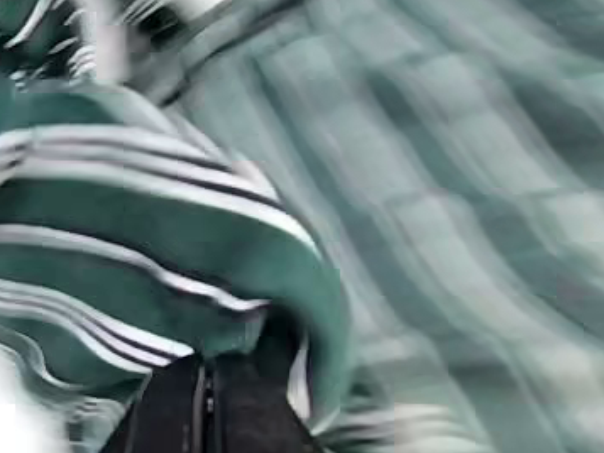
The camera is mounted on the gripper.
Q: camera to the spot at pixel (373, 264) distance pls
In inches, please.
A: 8.4 inches
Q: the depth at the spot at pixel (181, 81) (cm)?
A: 28.8 centimeters
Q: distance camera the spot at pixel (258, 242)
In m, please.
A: 0.100 meters
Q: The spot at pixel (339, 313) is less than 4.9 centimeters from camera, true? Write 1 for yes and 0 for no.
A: 0
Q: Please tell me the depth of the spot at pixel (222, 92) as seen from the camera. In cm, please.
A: 28.1 centimeters
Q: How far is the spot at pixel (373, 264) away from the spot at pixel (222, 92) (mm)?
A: 130 millimeters
